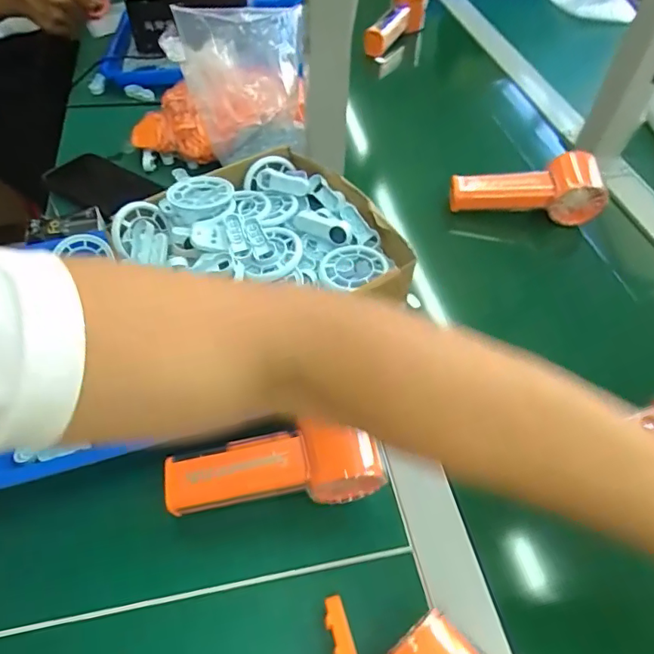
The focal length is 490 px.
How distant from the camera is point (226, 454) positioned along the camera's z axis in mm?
351

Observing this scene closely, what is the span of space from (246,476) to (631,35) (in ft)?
1.813

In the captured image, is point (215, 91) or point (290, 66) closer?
point (290, 66)

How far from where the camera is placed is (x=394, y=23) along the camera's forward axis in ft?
2.457

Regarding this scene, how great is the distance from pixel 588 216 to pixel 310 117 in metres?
0.389

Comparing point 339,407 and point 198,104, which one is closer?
point 339,407

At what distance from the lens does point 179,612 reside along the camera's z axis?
1.113 ft

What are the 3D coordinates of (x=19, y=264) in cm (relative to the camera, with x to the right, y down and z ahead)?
(-11.2, -2.3, 17.3)

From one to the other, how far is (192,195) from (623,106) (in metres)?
0.461

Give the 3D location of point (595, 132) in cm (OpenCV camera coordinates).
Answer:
(29.7, -21.6, 56.7)

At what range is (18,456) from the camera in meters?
0.366

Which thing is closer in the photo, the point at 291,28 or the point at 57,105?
the point at 291,28

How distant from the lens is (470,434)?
0.214m

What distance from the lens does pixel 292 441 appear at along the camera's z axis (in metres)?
0.352

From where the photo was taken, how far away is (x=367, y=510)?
359 millimetres

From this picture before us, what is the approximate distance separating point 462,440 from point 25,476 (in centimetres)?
31.2

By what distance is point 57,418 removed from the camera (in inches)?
6.30

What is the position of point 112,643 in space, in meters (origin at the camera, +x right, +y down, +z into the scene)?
(-0.148, 0.217, 0.328)

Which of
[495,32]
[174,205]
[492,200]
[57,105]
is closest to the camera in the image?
[174,205]

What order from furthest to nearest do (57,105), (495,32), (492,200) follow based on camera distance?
(495,32) > (57,105) > (492,200)

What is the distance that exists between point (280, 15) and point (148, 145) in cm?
22.3

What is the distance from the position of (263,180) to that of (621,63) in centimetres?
38.5

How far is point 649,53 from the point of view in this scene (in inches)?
19.61
